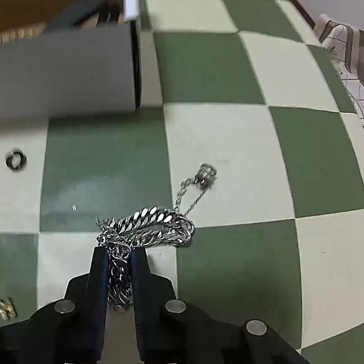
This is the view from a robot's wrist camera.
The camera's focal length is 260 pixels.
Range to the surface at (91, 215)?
That's 13.6 centimeters.

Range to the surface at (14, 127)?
That's 14.8 centimeters.

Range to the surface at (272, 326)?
That's 12.9 centimeters.

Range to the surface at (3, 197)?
That's 13.1 centimeters.

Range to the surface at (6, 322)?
That's 10.7 centimeters.

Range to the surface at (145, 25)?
That's 19.5 centimeters.

